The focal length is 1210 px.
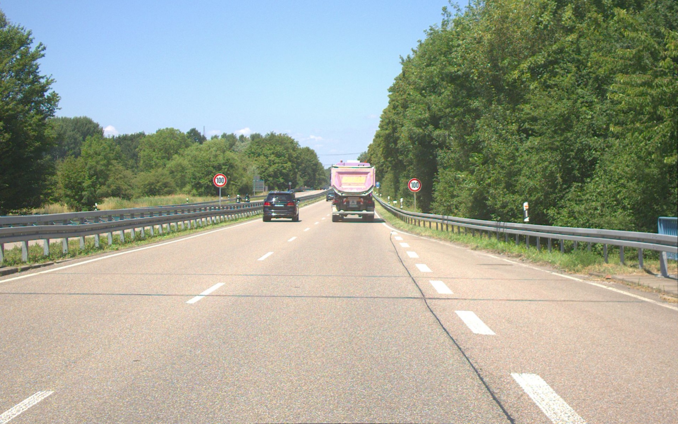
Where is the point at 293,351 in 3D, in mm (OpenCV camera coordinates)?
(-429, 1432, 12152)

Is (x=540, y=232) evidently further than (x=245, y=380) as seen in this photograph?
Yes

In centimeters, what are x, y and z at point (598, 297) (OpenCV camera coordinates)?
(426, 145, 1970)

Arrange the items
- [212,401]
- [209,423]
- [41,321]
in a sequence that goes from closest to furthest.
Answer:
[209,423], [212,401], [41,321]

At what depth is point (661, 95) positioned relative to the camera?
28.2m

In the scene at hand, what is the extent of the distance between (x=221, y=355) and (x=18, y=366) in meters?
1.98

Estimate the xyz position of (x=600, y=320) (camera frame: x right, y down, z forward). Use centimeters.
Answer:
(348, 147, 1593)

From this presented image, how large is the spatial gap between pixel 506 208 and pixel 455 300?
2422cm

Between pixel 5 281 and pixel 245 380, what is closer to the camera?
pixel 245 380

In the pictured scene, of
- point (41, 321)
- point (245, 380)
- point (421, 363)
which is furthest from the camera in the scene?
point (41, 321)

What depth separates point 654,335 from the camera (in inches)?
560

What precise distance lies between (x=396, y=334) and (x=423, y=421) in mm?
5322

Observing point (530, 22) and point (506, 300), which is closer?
point (506, 300)

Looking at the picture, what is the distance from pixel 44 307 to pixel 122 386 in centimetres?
692

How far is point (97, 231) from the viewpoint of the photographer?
1262 inches

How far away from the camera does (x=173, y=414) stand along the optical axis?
8427 mm

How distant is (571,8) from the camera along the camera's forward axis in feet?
124

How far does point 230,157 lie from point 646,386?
2251 inches

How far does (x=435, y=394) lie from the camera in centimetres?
960

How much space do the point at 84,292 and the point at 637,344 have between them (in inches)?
370

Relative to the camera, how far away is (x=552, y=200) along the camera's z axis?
113ft

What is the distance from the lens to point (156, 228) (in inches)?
1702

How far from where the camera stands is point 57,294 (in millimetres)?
18716
